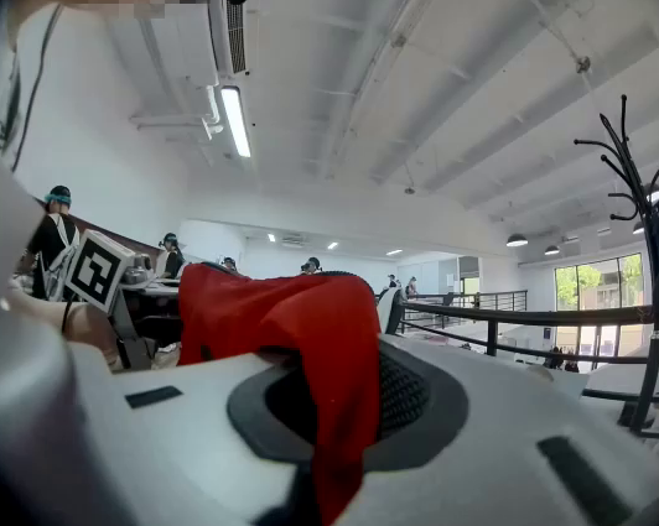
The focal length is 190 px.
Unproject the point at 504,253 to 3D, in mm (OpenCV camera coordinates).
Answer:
(6181, -176, 4982)

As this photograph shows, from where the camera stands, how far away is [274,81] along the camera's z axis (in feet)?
5.684

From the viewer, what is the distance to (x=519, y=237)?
2972 millimetres

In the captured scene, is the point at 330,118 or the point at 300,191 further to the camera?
the point at 300,191

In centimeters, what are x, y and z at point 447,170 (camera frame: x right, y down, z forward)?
(268.8, -208.9, 341.9)

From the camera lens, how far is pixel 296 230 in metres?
3.843

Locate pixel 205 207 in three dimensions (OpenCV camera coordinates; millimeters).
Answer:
(-2633, -1093, 3471)

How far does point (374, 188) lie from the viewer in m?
4.135

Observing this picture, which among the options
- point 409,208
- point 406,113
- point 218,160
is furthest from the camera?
point 409,208

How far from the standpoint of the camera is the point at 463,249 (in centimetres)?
462.5

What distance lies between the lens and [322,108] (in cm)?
217.1

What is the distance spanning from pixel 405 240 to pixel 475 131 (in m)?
2.820

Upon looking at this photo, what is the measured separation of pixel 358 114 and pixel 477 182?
11.744ft

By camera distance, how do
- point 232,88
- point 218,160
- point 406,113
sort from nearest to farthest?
1. point 232,88
2. point 406,113
3. point 218,160

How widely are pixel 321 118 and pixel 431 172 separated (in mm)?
2839

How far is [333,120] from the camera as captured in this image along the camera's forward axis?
7.547ft

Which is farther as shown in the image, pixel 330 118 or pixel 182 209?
pixel 182 209

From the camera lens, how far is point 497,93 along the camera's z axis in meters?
1.329

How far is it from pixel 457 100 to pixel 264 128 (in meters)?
3.018

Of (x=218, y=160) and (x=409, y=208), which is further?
(x=409, y=208)

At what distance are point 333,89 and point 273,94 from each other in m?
0.858

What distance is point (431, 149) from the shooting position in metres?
2.868

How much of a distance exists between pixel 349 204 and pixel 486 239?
4693 mm
